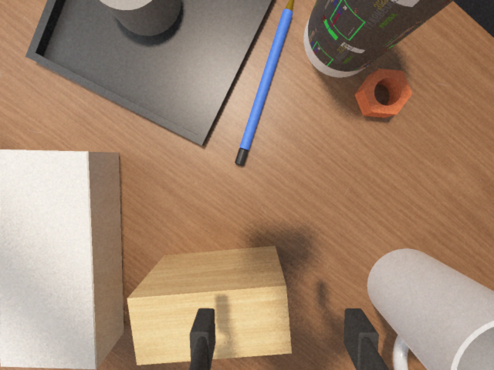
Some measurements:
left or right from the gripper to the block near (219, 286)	left
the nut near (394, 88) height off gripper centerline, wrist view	up 13.0 cm
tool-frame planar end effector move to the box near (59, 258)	left 15.0 cm, up 0.5 cm
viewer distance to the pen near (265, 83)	20.8 cm
